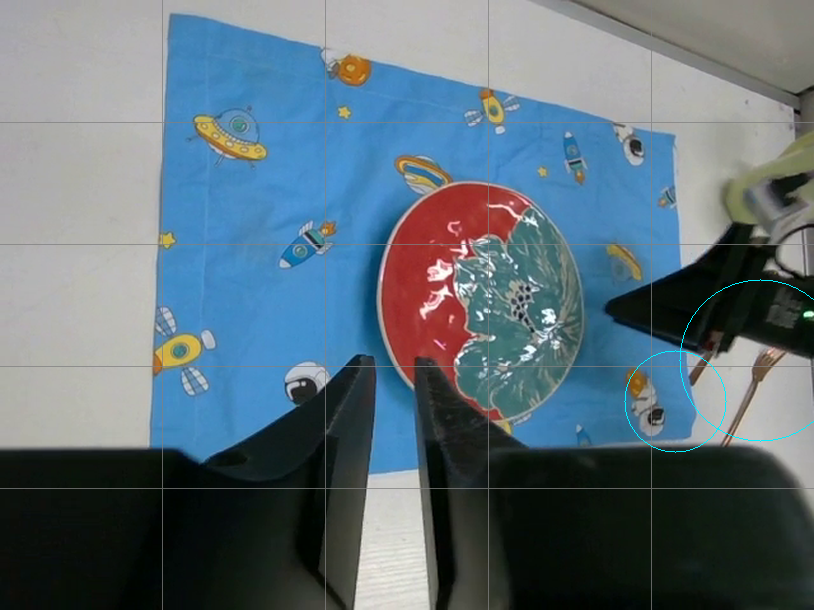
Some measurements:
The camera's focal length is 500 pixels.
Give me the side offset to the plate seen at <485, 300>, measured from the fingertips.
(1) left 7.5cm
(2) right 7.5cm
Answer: 2
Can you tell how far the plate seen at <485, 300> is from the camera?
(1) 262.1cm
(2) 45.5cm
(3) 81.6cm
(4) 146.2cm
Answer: 2
